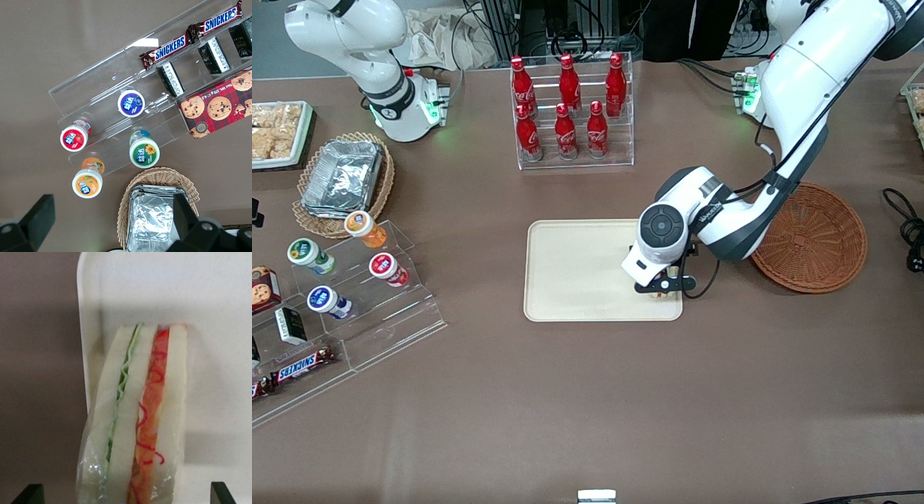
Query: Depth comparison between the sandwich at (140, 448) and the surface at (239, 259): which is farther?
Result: The surface at (239, 259)
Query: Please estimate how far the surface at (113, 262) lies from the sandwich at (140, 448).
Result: Approx. 11.7 cm
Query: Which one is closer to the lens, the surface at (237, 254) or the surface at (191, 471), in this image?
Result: The surface at (237, 254)
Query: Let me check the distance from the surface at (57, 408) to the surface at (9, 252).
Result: Approx. 11.3 cm
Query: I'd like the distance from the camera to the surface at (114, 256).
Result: Approx. 18.4 cm
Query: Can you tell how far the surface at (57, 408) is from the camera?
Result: Approx. 23.5 cm
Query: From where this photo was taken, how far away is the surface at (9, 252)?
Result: Approx. 20.3 cm
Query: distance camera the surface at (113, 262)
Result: Approx. 18.5 cm
